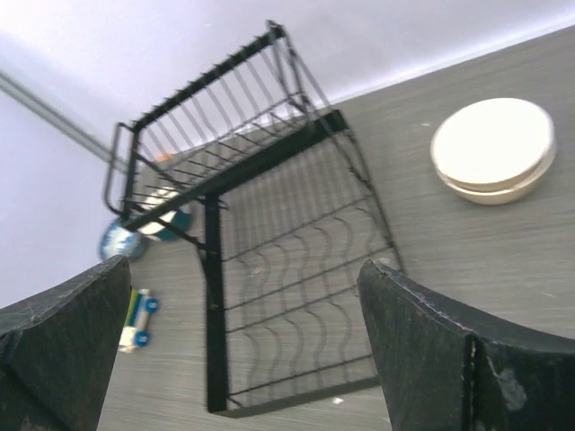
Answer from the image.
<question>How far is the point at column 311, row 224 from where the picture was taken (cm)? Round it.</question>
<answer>roughly 62 centimeters</answer>
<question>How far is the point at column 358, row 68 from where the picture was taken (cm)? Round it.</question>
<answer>roughly 70 centimeters</answer>
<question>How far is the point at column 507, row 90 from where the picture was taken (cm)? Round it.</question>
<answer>roughly 57 centimeters</answer>
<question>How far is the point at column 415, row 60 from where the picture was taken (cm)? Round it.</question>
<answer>roughly 67 centimeters</answer>
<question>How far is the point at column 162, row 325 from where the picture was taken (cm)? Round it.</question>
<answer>roughly 70 centimeters</answer>
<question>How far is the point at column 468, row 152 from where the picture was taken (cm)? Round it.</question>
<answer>roughly 46 centimeters</answer>
